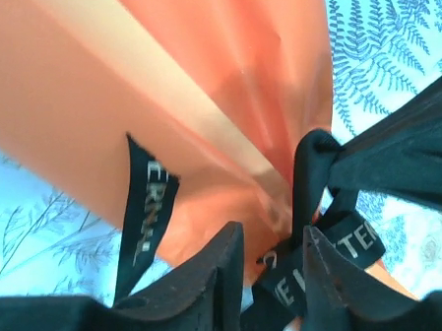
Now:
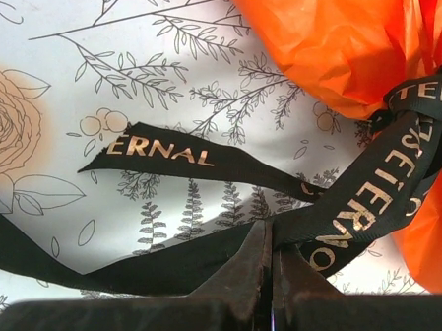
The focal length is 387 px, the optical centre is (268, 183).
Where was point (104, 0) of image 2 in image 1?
[4, 254]
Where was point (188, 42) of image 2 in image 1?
[88, 261]
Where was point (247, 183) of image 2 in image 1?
out of view
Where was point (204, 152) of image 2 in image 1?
out of view
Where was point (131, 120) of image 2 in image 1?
out of view
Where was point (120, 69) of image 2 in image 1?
hidden
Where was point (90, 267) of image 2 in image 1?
out of view
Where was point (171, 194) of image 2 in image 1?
out of view
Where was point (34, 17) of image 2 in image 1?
out of view
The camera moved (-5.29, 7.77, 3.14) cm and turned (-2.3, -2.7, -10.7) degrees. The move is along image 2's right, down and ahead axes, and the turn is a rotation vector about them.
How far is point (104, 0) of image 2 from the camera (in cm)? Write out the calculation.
In image 1: (4, 254)
Lens distortion: small
Without the rotation = (4, 254) rotated by (2.3, 2.7, 10.7) degrees = (24, 190)
Parallax in y = 190 − 0 = 190 px
Pixels from centre = 190 − 183 = 7 px
Depth = (focal length × move down − pixels from centre × move ahead) / parallax = (387 × 7.77 − 7 × 3.14) / 190 = (3006.99 − 21.98) / 190 = 2985.01 / 190 = 15.7 cm
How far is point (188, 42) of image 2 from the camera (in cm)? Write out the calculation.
In image 1: (88, 261)
Lens distortion: small
Without the rotation = (88, 261) rotated by (2.3, 2.7, 10.7) degrees = (101, 212)
Parallax in y = 212 − 42 = 170 px
Pixels from centre = 212 − 183 = 29 px
Depth = (focal length × move down − pixels from centre × move ahead) / parallax = (387 × 7.77 − 29 × 3.14) / 170 = (3006.99 − 91.06) / 170 = 2915.93 / 170 = 17.2 cm
